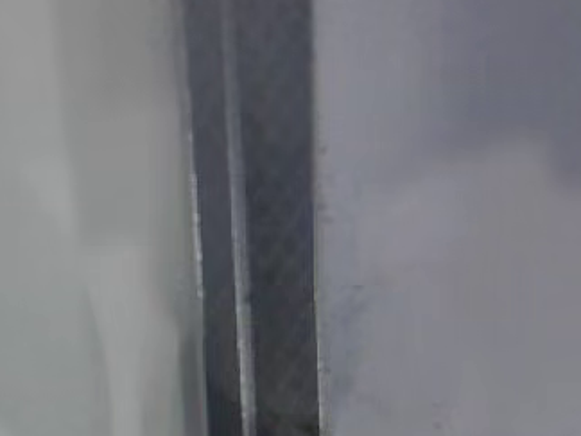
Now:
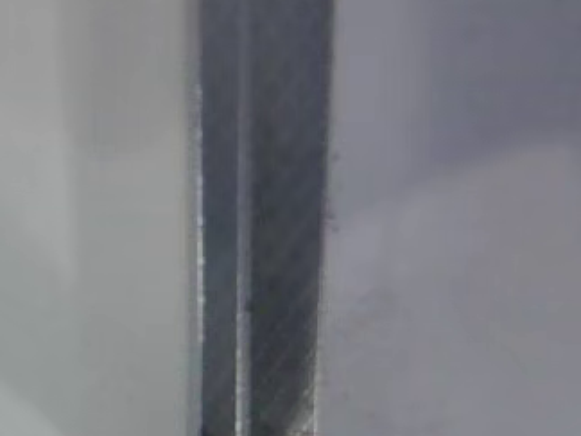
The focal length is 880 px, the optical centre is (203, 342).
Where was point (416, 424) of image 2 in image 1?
[421, 405]
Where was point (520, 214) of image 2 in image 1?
[511, 196]
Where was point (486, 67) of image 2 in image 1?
[470, 56]
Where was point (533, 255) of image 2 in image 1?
[526, 236]
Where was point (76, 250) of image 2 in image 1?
[85, 251]
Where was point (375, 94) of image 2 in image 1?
[364, 87]
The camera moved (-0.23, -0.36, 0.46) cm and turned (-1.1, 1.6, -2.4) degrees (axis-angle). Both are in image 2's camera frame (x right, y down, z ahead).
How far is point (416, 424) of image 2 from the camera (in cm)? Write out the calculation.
Match in image 1: (421, 405)
Lens distortion: small
Without the rotation = (421, 405) rotated by (1.1, -1.6, 2.4) degrees = (392, 396)
Disparity in y = 396 - 424 = -28 px
Pixels from centre = 396 - 342 = 54 px
Depth = (focal length * move down - pixels from centre * move ahead) / disparity = (880 * (-0.36) - 54 * 0.46) / (-28) = (-316.8 - 24.84) / (-28) = -341.64 / (-28) = 12.2 cm
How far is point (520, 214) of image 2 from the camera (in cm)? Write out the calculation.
Match in image 1: (511, 196)
Lens distortion: small
Without the rotation = (511, 196) rotated by (1.1, -1.6, 2.4) degrees = (491, 193)
Disparity in x = 491 - 520 = -29 px
Pixels from centre = 491 - 203 = 288 px
Depth = (focal length * move right - pixels from centre * move ahead) / disparity = (880 * (-0.23) - 288 * 0.46) / (-29) = (-202.4 - 132.48) / (-29) = -334.88 / (-29) = 11.5 cm
